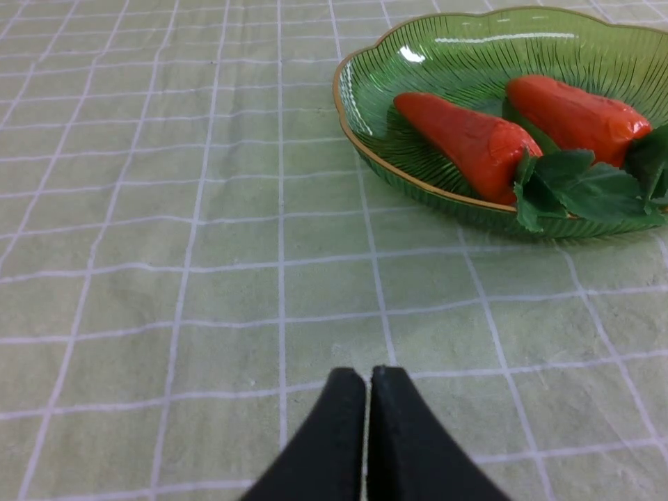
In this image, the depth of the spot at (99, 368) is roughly 27.8 cm.
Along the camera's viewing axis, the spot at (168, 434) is 25.1 cm out.
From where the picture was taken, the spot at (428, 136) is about 36.9 cm away.
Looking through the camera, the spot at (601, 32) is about 43.7 cm away.
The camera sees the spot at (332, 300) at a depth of 30.2 cm.
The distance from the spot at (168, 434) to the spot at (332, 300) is 9.5 cm.
